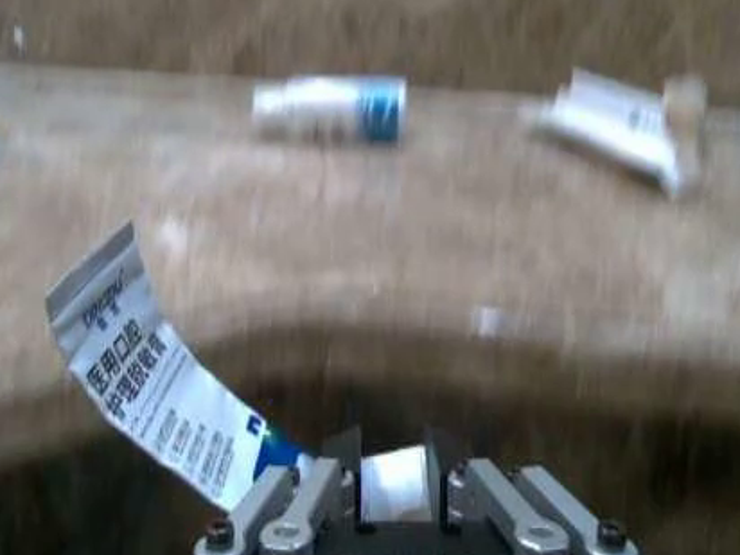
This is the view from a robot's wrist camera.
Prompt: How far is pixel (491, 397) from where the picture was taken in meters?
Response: 0.332 meters.

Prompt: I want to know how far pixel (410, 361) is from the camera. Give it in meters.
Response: 0.333 meters.

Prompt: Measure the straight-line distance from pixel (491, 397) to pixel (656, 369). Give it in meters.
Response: 0.088 meters.

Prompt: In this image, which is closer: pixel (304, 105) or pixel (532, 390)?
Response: Pixel (532, 390).

